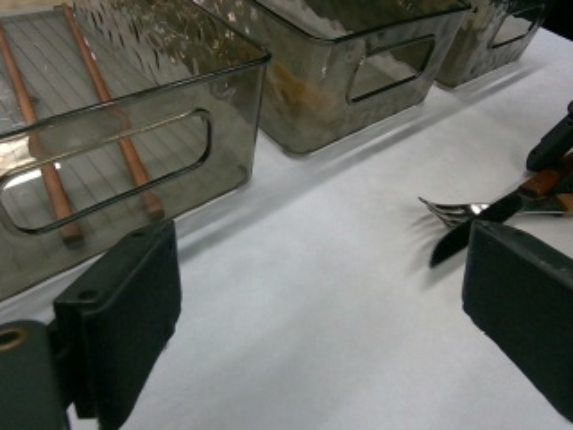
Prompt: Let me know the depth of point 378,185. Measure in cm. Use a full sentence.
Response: In camera coordinates, point 378,185 has a depth of 24.3 centimetres.

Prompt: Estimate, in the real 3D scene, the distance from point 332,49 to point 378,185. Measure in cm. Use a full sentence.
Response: The distance separating point 332,49 and point 378,185 is roughly 8.8 centimetres.

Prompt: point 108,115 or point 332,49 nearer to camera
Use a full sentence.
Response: In the comparison between point 108,115 and point 332,49, the closer to the camera is point 108,115.

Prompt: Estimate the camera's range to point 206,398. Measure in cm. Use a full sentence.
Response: From the viewpoint of this photo, point 206,398 is 14.6 centimetres away.

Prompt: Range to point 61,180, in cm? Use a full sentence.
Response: Seen from the camera, point 61,180 lies at a depth of 20.1 centimetres.

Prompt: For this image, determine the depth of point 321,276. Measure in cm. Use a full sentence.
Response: The camera depth at point 321,276 is 19.1 centimetres.

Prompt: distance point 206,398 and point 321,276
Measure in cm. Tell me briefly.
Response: Straight-line distance, point 206,398 to point 321,276: 7.6 centimetres.

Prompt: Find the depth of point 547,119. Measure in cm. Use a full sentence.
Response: The distance between the lens and point 547,119 is 33.5 centimetres.

